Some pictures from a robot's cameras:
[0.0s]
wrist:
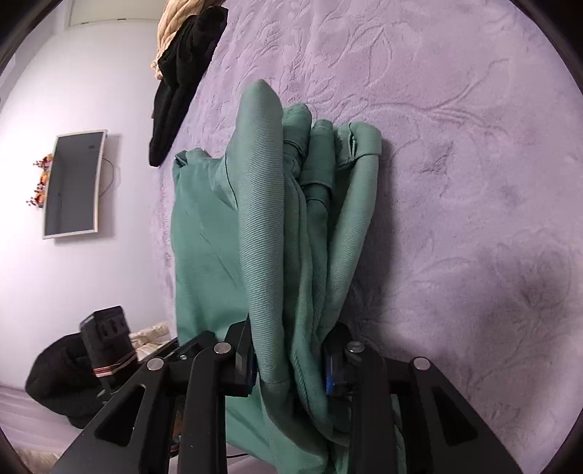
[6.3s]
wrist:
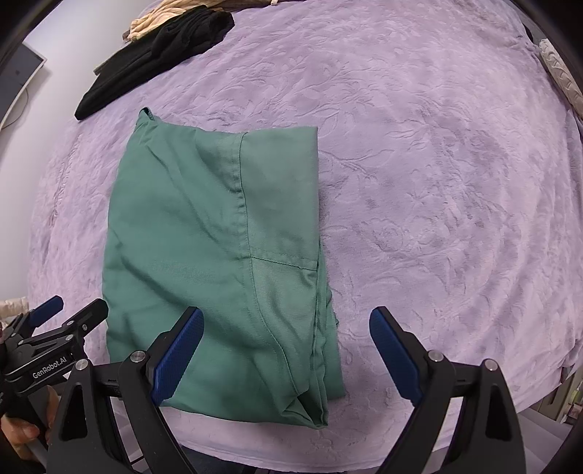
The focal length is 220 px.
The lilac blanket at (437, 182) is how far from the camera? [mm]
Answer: 223 mm.
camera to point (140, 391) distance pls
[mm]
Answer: 54 mm.
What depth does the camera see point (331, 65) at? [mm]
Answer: 266 mm.
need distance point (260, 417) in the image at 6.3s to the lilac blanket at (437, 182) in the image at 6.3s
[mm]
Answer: 321 mm.
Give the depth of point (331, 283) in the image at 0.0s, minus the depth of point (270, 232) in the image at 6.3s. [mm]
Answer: -109 mm.
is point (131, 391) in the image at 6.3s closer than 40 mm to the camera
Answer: Nope.
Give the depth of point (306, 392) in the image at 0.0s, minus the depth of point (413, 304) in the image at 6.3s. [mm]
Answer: -124 mm.
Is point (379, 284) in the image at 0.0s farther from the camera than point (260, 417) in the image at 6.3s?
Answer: Nope.
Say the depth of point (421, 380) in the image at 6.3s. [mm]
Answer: 56 mm.
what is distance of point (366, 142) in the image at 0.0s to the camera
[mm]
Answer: 102 mm.
